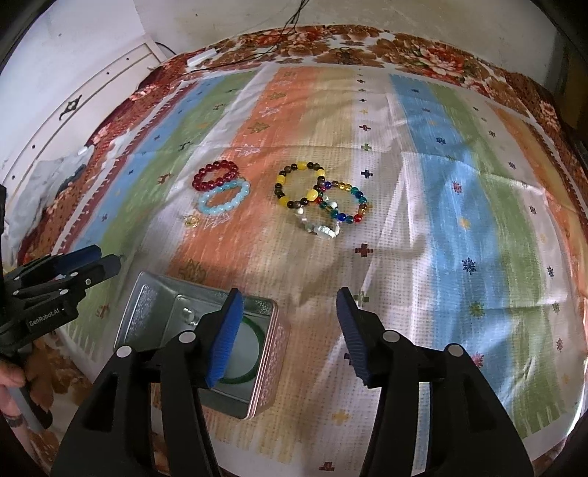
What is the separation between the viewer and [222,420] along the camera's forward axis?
0.521 feet

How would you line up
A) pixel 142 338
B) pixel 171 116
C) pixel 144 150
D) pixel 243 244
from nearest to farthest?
1. pixel 142 338
2. pixel 243 244
3. pixel 144 150
4. pixel 171 116

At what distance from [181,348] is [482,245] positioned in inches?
12.71

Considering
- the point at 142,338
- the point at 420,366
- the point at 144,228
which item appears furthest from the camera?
the point at 144,228

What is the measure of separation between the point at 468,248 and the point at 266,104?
461 mm

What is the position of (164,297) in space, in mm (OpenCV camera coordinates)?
(-138, 61, 209)

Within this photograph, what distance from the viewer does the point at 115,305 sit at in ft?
0.76

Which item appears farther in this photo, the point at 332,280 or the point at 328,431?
the point at 332,280

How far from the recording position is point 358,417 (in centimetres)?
14.5

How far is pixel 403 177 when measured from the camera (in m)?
0.28

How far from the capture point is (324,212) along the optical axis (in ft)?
0.89

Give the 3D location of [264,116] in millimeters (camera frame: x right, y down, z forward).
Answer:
(-57, -245, 398)

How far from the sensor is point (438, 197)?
10.02 inches

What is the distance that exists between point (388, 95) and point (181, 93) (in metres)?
0.63

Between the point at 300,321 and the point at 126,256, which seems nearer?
the point at 300,321

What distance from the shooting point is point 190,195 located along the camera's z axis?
0.31m

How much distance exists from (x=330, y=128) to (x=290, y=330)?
12.49 inches

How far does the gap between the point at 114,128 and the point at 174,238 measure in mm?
661

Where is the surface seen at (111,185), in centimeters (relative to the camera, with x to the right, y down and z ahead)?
(-40.8, -12.4, 37.6)

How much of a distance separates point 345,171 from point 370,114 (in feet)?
0.57

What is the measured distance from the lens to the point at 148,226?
29.1cm

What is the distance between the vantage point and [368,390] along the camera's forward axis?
0.519 feet
